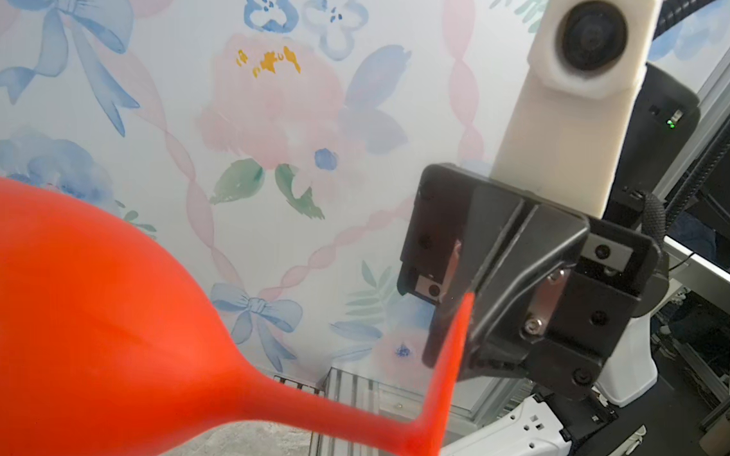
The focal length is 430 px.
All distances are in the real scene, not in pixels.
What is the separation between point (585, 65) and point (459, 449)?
0.383m

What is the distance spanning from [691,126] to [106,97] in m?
0.597

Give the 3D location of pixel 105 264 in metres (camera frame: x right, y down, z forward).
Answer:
(-0.062, 0.009, 0.108)

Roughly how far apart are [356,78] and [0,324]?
48.3 cm

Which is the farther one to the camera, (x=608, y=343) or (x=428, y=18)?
(x=428, y=18)

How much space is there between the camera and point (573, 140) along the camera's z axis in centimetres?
16.4

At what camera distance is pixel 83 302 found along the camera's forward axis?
0.100 m

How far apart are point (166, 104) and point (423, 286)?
0.475 metres

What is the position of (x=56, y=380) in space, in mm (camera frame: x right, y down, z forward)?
(-66, 31, 95)

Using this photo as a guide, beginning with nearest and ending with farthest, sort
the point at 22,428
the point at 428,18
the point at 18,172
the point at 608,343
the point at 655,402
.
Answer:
the point at 22,428, the point at 608,343, the point at 655,402, the point at 428,18, the point at 18,172

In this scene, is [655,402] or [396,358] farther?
[396,358]

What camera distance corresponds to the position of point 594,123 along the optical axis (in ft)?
0.516

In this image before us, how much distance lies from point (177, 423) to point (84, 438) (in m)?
0.019

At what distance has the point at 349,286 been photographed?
657 mm

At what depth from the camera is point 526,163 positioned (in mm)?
180

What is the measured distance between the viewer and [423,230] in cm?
20.0

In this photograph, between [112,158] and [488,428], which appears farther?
[112,158]

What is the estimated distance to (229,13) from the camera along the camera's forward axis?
1.713 ft

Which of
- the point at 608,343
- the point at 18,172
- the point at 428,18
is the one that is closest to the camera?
the point at 608,343

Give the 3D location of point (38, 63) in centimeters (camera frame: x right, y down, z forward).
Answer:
(-37.6, -17.4, 55.6)

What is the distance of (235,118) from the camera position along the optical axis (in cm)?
56.6

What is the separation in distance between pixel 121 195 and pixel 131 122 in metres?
0.098

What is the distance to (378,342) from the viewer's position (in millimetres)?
701
